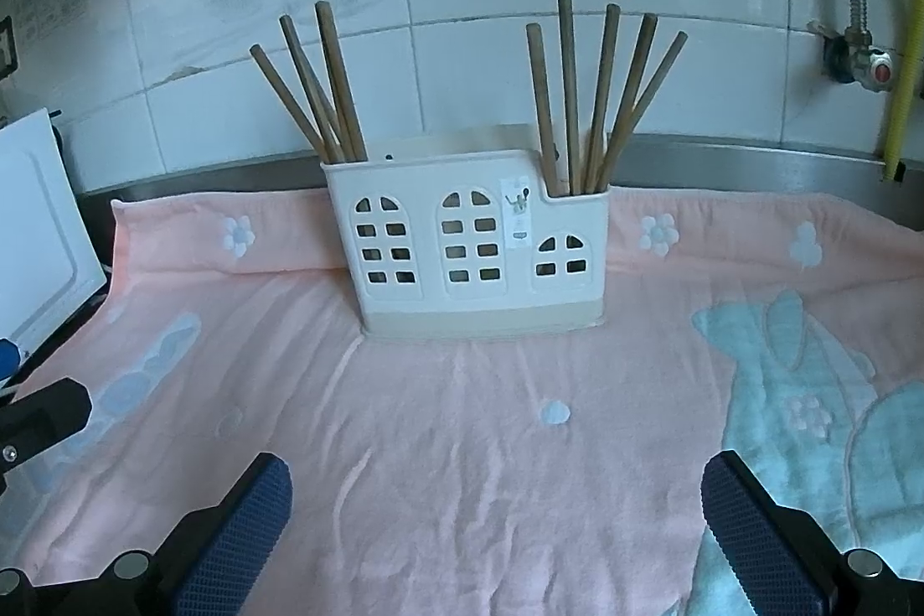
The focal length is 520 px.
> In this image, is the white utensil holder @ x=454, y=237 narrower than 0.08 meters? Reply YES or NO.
NO.
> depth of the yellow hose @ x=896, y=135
I'd estimate 13.9 inches.
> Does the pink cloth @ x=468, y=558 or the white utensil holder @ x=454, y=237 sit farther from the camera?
Looks like the white utensil holder.
